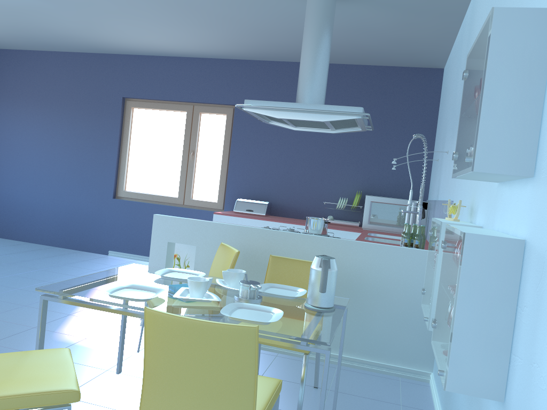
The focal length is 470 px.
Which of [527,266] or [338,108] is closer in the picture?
[527,266]

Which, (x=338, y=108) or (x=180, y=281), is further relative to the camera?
(x=338, y=108)

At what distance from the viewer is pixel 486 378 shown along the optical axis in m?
1.31

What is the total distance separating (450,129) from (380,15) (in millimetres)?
1048

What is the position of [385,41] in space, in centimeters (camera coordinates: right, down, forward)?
(102, -148, 430)

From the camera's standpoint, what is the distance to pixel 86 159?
5.98 metres

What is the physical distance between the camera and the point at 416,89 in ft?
16.4

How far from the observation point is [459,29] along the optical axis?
380cm

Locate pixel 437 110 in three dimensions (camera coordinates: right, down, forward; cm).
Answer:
(171, -99, 495)

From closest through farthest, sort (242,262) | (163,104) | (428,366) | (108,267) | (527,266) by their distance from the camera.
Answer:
(527,266), (428,366), (242,262), (108,267), (163,104)

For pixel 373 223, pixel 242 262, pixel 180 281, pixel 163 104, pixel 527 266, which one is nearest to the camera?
pixel 527 266

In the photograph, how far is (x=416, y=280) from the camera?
291 cm

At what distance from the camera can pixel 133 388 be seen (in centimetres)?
239

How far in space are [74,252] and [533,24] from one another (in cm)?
568

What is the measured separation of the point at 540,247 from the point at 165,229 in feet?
8.47

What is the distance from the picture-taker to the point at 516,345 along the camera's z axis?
4.12ft

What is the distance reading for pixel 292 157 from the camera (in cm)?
533

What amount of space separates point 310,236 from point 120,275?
127cm

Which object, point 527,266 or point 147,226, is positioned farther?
point 147,226

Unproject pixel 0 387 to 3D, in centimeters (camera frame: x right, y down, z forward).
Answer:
(-84, 57, 146)

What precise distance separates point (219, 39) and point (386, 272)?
3.05 m

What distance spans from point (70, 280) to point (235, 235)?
131 cm

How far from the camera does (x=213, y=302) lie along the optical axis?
1940 mm
